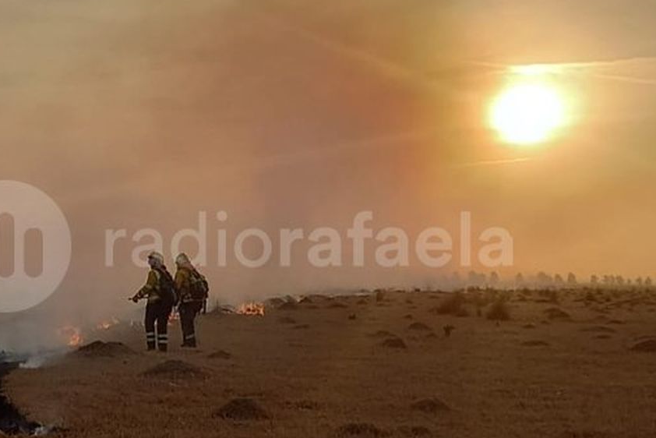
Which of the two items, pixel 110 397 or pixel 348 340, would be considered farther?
pixel 348 340

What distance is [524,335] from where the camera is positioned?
41737mm

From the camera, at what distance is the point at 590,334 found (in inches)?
1671

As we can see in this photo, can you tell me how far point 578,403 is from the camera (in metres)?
24.2

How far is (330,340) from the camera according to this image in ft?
129

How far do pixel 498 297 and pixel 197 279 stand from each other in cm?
4582

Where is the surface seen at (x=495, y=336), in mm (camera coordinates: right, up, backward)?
(6920, -4913, -41639)

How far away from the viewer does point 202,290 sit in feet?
119

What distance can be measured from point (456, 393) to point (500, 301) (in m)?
35.4

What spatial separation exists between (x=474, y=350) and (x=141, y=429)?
1885cm

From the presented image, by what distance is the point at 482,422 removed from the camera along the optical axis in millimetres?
21409

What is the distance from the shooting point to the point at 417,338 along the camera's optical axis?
132 ft

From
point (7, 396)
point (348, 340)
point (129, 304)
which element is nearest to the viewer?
point (7, 396)

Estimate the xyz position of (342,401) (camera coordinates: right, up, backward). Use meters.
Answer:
(0.34, -4.41, -23.64)

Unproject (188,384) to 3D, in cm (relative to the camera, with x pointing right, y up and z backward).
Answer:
(-365, -436, -2541)

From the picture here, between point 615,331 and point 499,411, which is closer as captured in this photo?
point 499,411

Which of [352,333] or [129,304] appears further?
[129,304]

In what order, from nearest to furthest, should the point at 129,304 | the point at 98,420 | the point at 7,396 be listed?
the point at 98,420, the point at 7,396, the point at 129,304

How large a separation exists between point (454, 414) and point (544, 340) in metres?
18.6

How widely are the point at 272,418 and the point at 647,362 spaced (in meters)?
16.1

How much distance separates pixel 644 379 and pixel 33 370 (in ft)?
59.1

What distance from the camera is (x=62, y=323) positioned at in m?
51.4

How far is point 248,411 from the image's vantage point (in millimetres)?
21153
